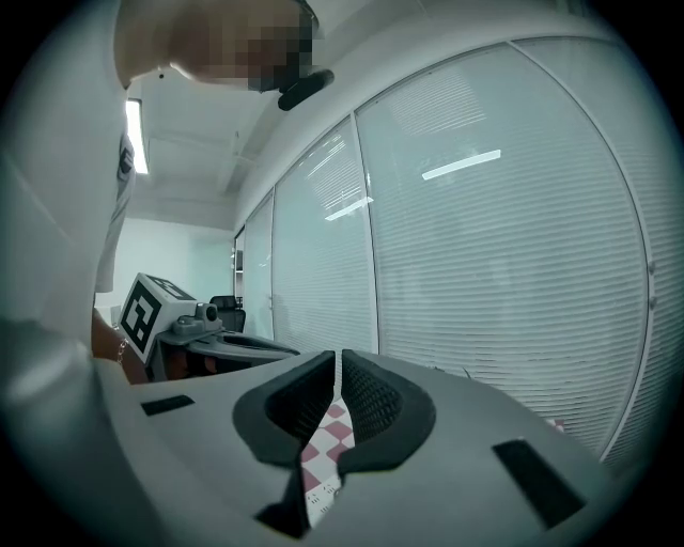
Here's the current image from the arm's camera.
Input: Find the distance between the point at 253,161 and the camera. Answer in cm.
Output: I'd say 198.7 centimeters.
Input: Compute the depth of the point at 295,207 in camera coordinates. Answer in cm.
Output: Around 120.1 centimeters.
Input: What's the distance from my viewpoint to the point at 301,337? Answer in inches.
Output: Depth: 41.9 inches.
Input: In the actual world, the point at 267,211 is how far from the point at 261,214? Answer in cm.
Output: It's about 20.7 centimeters.
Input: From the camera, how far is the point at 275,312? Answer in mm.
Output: Around 1349 millimeters.
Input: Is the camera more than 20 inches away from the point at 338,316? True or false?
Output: true
